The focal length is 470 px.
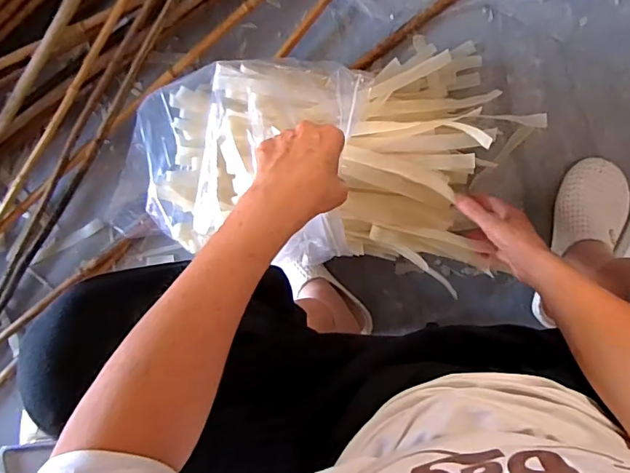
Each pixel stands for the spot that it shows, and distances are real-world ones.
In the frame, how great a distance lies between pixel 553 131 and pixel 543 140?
19mm

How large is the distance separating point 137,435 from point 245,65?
45.1 cm

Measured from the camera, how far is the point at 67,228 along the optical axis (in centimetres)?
78.4

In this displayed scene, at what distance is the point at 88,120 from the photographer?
0.739 meters

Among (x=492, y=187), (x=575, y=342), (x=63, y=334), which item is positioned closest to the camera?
(x=63, y=334)

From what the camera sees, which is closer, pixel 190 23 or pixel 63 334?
pixel 63 334

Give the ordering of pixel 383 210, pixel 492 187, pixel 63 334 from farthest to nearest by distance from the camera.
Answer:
pixel 492 187 > pixel 383 210 > pixel 63 334

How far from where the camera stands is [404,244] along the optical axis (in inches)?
24.20

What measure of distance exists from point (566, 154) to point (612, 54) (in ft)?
0.484

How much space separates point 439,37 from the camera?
68.4cm

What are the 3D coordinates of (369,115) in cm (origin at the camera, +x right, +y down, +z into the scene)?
(6.7, -14.8, 57.5)

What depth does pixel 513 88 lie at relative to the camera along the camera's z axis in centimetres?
67.6

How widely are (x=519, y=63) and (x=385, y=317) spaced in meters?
0.418

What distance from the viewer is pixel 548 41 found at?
66.2 cm

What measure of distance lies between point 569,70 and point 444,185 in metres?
0.275

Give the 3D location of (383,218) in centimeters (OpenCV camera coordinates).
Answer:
(8.8, -2.3, 60.7)

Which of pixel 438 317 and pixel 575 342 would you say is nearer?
pixel 575 342

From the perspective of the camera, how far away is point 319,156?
368mm

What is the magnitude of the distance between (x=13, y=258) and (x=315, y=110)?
59.6cm

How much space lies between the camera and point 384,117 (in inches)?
22.72

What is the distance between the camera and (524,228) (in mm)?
542

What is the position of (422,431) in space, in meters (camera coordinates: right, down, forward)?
(0.086, 0.155, 0.376)
